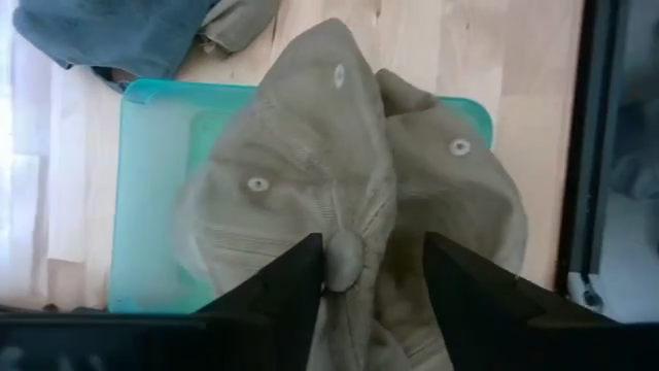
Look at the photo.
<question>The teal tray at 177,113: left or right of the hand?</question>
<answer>Left</answer>
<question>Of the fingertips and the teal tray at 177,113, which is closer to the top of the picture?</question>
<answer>The teal tray at 177,113</answer>
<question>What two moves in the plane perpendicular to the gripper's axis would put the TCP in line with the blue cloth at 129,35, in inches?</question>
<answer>6.7 inches to the left / 3.1 inches up</answer>
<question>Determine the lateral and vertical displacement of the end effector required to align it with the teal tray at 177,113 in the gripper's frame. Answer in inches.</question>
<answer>5.2 inches to the left / 0.9 inches up</answer>
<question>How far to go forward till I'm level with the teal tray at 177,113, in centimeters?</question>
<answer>16.9 centimeters</answer>
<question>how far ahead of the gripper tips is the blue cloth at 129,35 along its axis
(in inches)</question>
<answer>7.3 inches</answer>
